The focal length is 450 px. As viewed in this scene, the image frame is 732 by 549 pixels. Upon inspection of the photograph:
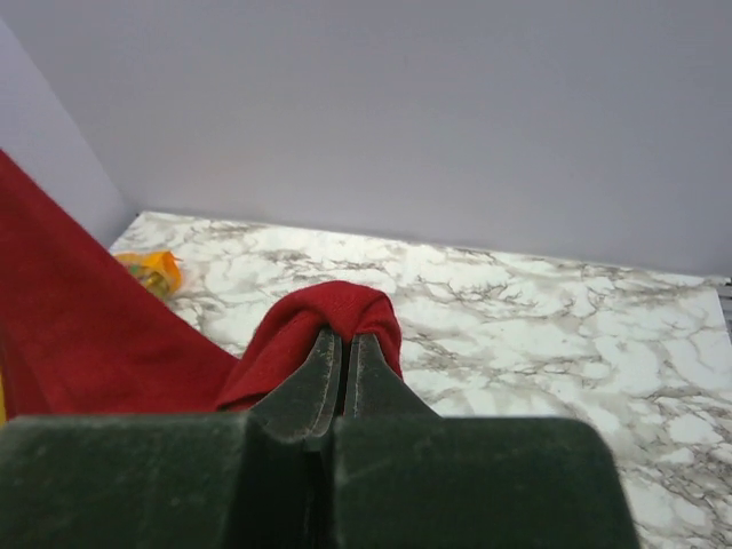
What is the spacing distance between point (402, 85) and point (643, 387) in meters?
0.53

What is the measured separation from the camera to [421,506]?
0.03m

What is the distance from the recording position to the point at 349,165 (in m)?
0.75

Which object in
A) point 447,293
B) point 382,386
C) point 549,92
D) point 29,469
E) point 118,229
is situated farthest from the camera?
point 118,229

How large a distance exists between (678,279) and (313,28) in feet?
2.19

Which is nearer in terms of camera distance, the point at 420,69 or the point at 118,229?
the point at 420,69

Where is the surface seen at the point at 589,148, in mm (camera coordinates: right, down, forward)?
(303, -177, 613)

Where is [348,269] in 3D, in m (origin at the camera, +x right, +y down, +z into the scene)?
(-0.037, -0.014, 0.804)

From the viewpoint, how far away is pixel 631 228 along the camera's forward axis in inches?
27.17

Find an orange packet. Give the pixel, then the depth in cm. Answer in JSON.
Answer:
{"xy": [154, 271], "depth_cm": 75.9}

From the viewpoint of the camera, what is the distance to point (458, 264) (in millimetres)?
783

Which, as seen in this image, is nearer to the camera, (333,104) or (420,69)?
(420,69)

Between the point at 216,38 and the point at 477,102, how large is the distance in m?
0.39

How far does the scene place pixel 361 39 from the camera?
23.17 inches

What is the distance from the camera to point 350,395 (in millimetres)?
89

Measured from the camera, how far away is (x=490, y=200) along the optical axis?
72.5 centimetres

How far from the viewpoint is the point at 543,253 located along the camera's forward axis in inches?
30.57

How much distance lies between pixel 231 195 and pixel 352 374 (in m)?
0.85
